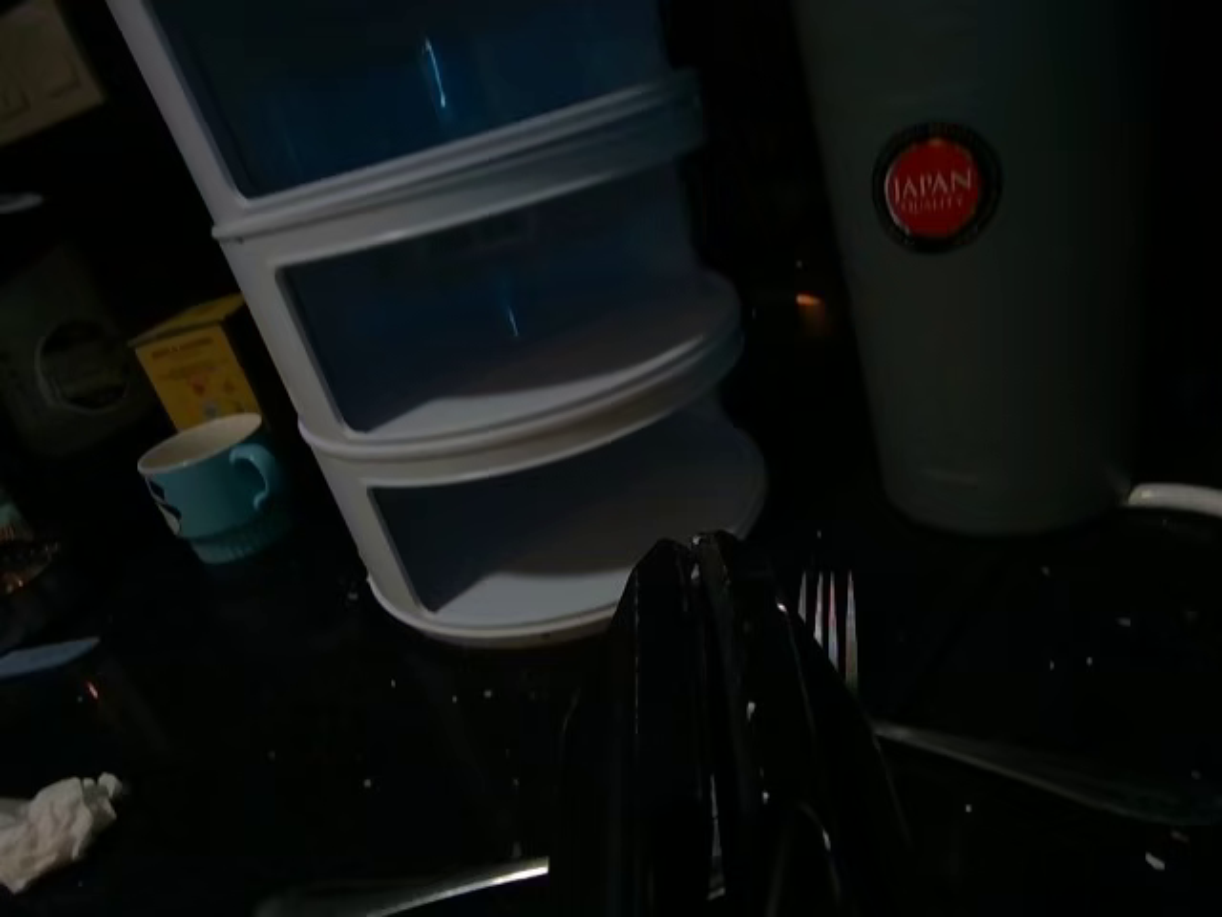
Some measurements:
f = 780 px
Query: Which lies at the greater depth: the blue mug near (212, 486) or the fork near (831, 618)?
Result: The blue mug, by depth.
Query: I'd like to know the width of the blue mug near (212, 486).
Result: 8.4 cm or so.
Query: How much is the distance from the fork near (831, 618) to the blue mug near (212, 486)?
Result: Roughly 39.0 cm in a straight line.
